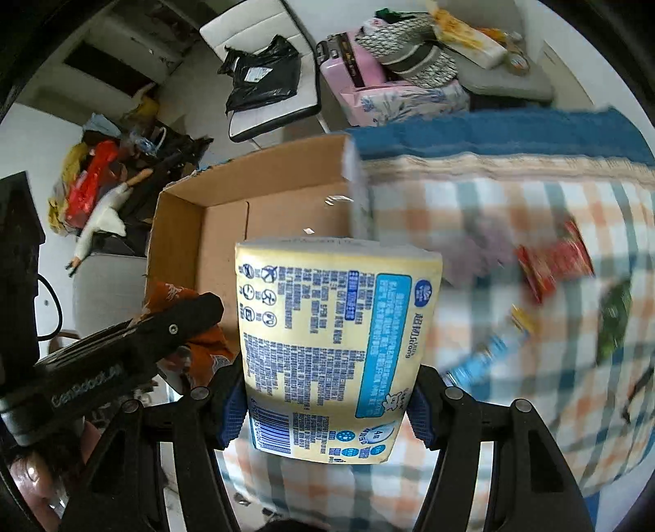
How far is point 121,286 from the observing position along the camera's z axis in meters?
1.436

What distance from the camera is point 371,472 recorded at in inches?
8.08

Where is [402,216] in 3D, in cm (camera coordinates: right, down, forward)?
(7.4, -5.9, 23.2)

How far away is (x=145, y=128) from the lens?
145.2 cm

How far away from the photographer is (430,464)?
0.606 ft

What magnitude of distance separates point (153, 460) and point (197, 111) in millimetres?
2614

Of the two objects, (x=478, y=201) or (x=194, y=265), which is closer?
(x=478, y=201)

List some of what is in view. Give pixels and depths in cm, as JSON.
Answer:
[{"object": "checked cloth", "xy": [512, 213], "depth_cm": 18.8}]

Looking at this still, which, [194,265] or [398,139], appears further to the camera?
[194,265]

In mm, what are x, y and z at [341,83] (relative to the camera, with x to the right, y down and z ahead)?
(59, -735, 749)

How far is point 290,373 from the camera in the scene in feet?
0.258

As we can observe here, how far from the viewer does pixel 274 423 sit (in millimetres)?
86

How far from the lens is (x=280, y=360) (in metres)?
0.078

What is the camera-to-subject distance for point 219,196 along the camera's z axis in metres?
0.306

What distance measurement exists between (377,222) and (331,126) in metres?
1.150

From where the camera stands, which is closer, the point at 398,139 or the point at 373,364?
the point at 373,364

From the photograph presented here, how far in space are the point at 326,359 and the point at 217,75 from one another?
2927 mm

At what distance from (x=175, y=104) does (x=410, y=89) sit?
9.135 ft
